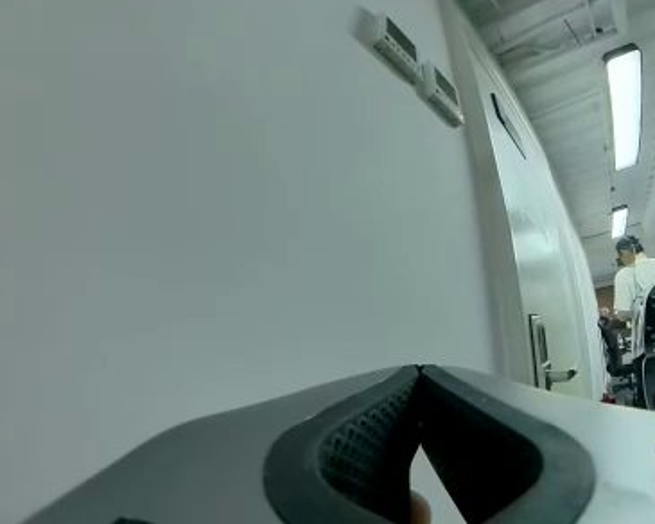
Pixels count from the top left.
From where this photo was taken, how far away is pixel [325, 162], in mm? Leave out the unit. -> 195
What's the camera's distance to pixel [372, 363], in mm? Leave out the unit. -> 183
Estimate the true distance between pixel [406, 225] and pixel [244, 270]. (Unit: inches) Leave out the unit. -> 6
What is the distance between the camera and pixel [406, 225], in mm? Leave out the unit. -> 239
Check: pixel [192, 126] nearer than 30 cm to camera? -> yes
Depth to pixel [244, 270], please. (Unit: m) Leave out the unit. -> 0.15
